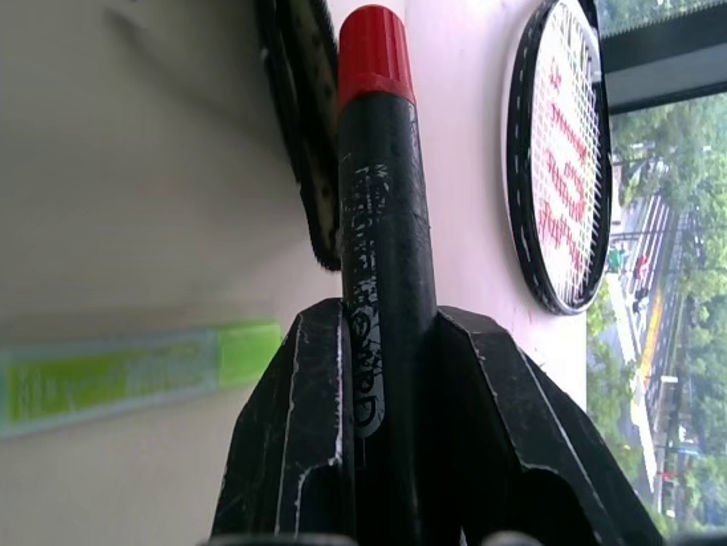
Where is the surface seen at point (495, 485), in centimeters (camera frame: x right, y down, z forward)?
(1.5, 2.5, 6.2)

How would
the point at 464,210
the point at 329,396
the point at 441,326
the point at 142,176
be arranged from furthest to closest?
the point at 464,210 → the point at 142,176 → the point at 441,326 → the point at 329,396

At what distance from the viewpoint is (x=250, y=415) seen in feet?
0.215

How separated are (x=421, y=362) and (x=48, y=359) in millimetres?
85

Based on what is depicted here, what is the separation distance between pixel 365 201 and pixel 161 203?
6.8 centimetres

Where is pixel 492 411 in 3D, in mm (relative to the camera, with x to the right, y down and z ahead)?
(16, 17, 64)

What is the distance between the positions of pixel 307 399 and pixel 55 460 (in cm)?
8.3

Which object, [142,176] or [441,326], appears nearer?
[441,326]

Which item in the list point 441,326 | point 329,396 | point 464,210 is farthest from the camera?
point 464,210

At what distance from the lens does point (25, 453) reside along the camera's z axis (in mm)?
110

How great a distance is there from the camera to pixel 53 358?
0.115 metres

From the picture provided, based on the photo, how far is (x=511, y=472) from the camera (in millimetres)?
58

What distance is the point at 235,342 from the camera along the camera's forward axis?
15.3cm

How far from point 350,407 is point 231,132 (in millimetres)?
113

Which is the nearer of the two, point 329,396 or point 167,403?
point 329,396

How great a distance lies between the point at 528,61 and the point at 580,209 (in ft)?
0.452

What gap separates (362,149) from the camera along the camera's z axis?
102 mm

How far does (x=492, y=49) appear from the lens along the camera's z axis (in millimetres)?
336

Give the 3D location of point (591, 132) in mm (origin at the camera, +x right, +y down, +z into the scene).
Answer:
(198, -123, 458)

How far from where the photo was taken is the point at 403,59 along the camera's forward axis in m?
0.117

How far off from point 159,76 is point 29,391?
0.085 metres

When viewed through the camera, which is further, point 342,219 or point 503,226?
point 503,226

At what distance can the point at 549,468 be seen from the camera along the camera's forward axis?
0.189 ft
